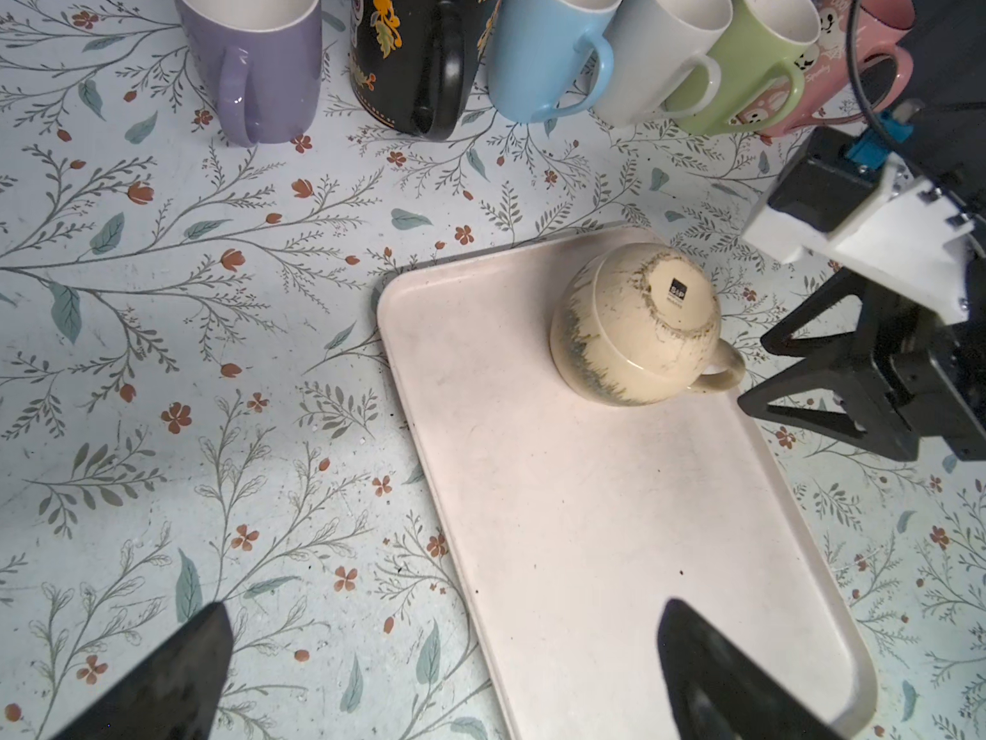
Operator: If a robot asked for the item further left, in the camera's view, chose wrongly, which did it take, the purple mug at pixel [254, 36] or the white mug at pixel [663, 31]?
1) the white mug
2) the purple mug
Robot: 1)
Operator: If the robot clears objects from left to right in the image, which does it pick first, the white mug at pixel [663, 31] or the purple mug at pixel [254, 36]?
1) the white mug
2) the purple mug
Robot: 2)
